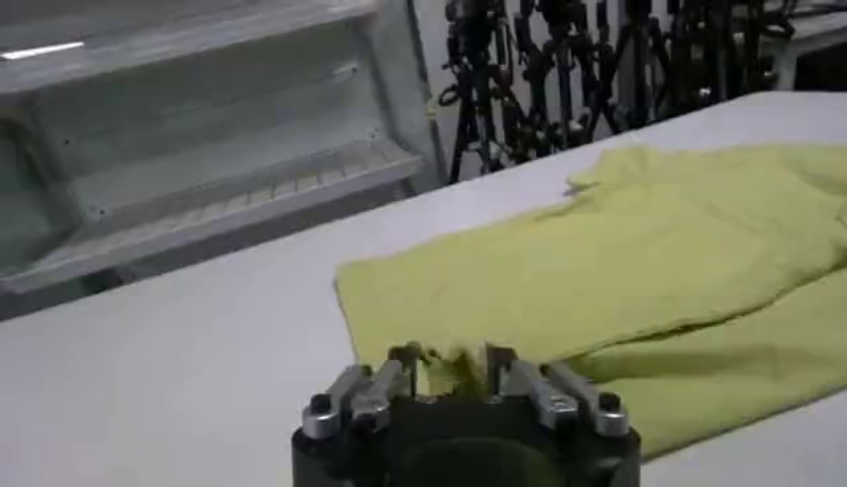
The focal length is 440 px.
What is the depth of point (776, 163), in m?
0.437
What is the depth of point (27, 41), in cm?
106.5
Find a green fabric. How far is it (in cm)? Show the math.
Position in the image: (633, 281)
Opposite edges: (342, 304), (838, 299)
Apparent span = sqrt((838 - 342)^2 + (304 - 299)^2) = 496 px
True span: about 35.1 cm
Distance = focal length * true span / apparent span = 440 * 35.1 / 496 = 31.1 cm
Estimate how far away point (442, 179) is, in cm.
94.3
